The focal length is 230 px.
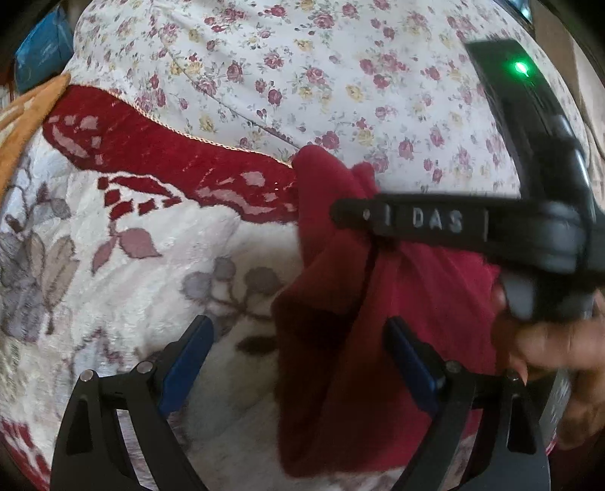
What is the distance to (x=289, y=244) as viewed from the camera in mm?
201

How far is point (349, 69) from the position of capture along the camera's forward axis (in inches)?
9.55

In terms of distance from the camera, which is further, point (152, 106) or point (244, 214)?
point (152, 106)

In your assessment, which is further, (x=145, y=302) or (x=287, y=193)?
(x=287, y=193)

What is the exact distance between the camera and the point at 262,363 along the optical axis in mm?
132

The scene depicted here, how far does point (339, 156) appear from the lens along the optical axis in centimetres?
29.9

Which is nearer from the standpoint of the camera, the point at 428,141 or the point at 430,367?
the point at 430,367

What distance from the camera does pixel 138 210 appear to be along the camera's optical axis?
0.196m

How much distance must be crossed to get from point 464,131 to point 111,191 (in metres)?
0.505

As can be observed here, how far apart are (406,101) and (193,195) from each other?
1.019ft

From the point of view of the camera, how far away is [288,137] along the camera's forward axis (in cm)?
28.4

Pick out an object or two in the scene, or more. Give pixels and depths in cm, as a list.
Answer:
- patterned blanket (125, 212): 19.1 cm
- small dark red fleece garment (340, 325): 12.9 cm

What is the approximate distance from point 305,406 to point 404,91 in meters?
0.378

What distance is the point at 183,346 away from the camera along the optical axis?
83 millimetres

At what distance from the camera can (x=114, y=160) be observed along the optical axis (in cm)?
20.1

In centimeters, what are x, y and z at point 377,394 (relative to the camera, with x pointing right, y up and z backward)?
(4.1, -7.4, -10.2)

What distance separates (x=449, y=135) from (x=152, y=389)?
42.5cm

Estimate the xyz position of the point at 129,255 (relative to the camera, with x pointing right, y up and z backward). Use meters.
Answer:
(-0.147, -0.001, -0.161)
